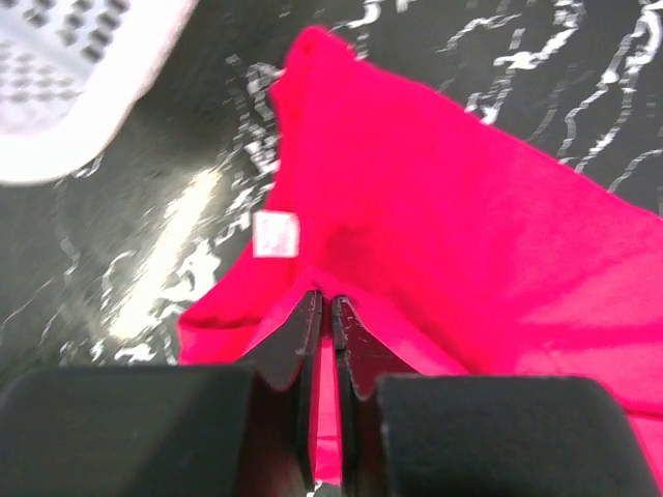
How far must you still advance to be level with the white label? A rough figure will do.
Answer: Roughly 8 cm
What forward advance puts the fingertips level with the cloth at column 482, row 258? A rough figure will do.
Answer: Roughly 8 cm
Sideways move to line up with the cloth, please. A rough figure will do.
Answer: Right by 9 cm
The white label — left of the gripper or not?
Answer: Yes
